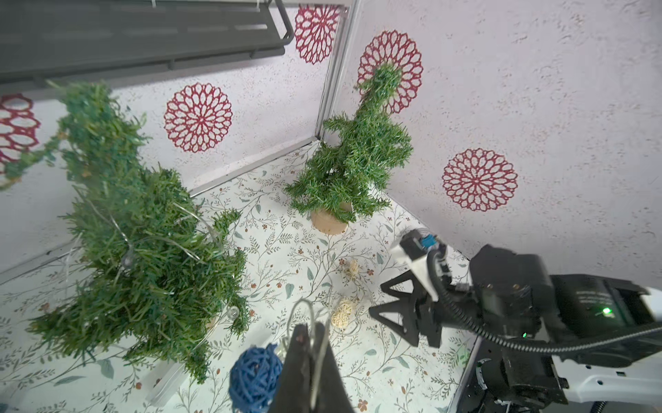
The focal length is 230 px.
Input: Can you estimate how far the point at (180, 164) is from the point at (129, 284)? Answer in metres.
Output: 0.428 meters
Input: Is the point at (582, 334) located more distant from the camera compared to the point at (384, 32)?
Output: no
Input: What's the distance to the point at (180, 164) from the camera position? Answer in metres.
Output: 0.582 meters
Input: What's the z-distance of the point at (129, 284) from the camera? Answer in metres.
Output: 0.221 meters
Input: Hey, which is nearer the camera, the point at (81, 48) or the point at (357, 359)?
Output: the point at (81, 48)
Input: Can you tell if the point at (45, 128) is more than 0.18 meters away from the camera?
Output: yes
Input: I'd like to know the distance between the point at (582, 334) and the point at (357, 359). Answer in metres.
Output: 0.336 meters
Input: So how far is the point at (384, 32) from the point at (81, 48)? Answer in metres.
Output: 0.666 meters
